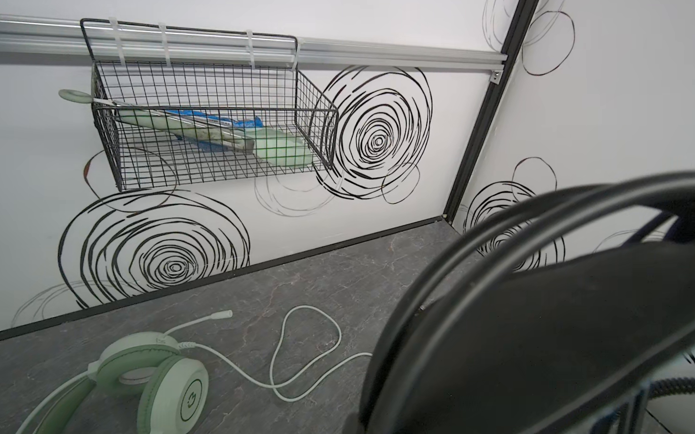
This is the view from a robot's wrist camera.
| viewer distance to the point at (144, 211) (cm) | 60 |
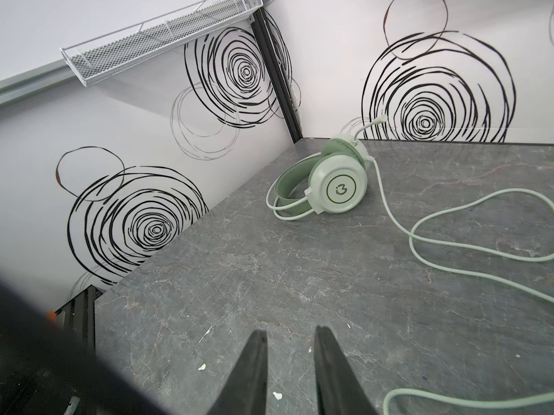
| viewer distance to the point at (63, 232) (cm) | 55 |
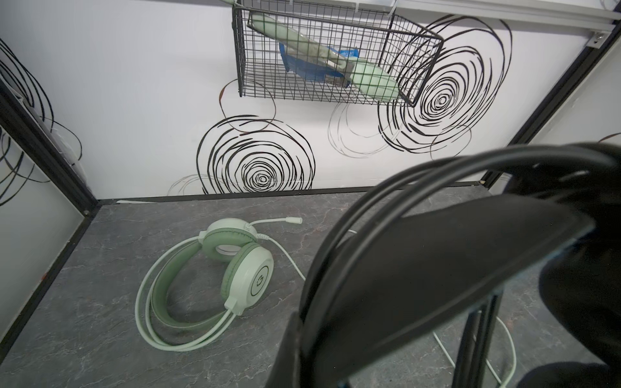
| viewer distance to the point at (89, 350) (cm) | 34 |
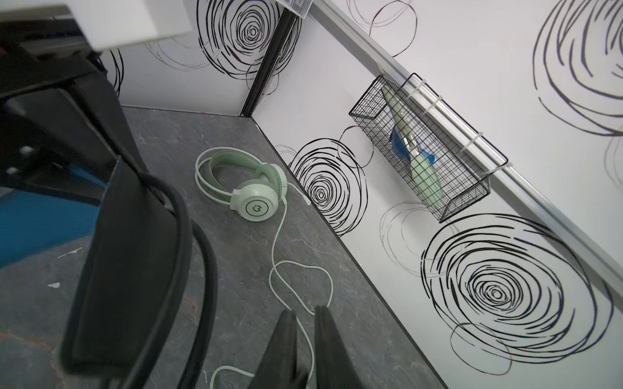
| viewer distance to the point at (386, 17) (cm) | 54 |
